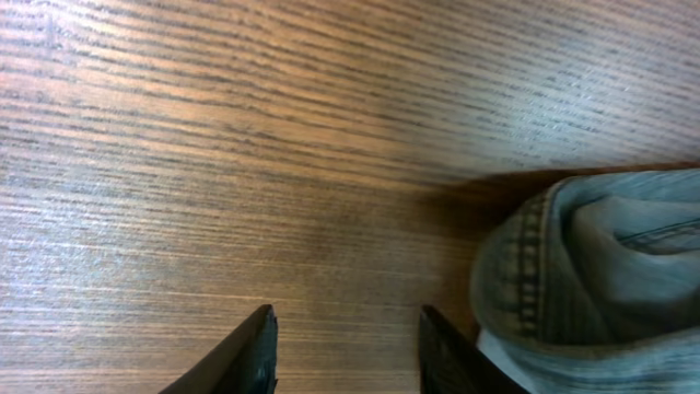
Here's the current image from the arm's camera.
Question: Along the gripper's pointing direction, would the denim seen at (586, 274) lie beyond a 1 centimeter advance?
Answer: Yes

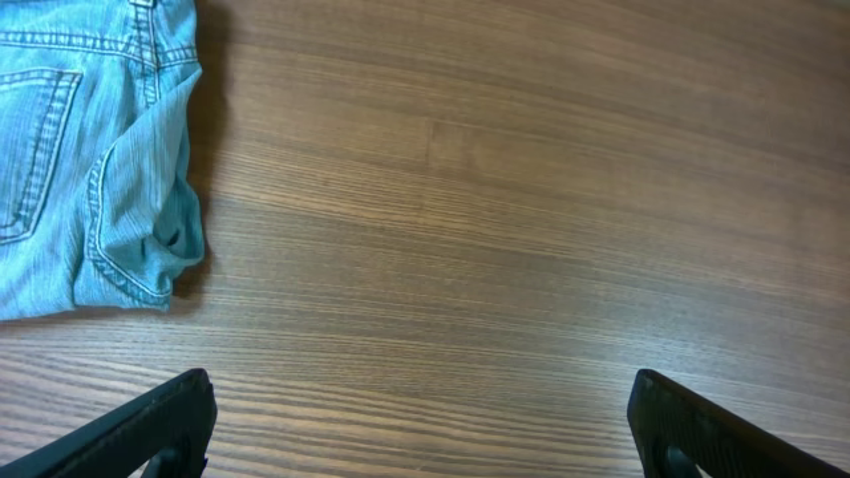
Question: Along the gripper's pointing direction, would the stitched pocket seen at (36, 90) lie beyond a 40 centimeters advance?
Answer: No

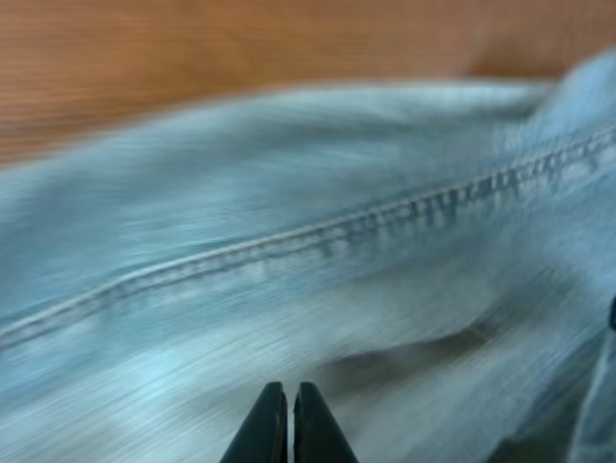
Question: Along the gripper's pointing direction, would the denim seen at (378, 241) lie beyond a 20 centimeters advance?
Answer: No

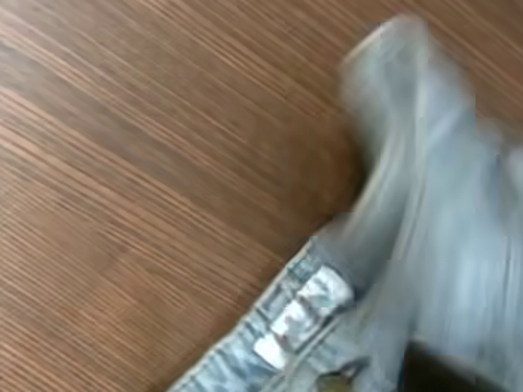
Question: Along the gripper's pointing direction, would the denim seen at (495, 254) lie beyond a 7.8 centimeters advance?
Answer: Yes

